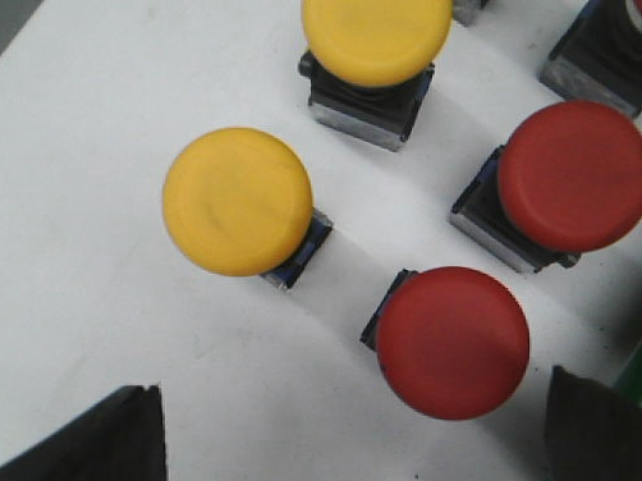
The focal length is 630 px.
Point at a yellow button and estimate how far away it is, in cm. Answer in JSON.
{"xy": [237, 201], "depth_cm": 15.7}
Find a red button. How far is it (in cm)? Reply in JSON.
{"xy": [453, 342], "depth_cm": 15.4}
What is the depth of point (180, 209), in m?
0.157
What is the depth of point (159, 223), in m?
0.231
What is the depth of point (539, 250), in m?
0.194
